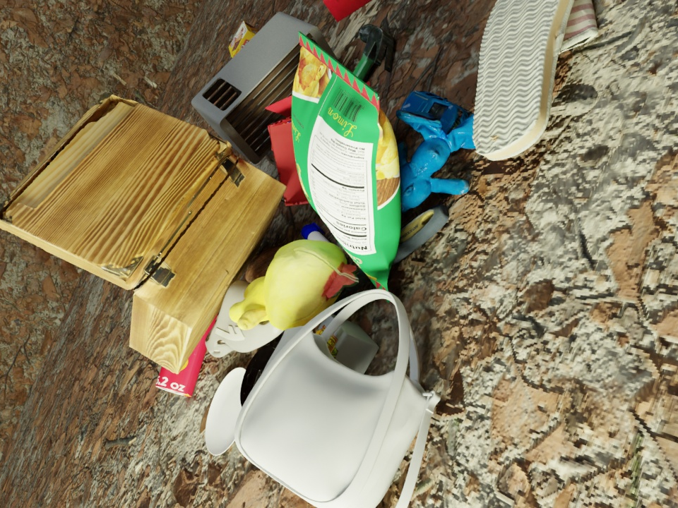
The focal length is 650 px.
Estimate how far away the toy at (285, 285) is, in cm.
82.4
